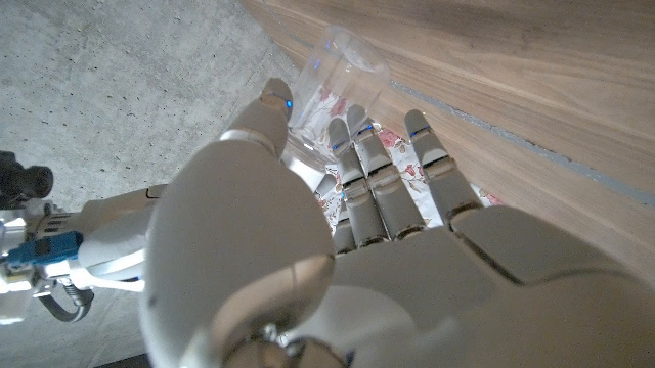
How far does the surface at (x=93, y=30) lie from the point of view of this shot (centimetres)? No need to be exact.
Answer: 50 cm.
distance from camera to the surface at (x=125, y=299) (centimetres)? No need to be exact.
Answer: 95 cm.
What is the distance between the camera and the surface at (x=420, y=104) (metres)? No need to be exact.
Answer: 0.34 m.
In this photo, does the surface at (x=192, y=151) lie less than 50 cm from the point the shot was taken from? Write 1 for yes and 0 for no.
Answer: 0
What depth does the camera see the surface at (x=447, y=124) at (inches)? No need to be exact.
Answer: 13 in.
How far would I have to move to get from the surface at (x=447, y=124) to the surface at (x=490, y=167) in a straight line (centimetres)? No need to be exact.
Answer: 10 cm.
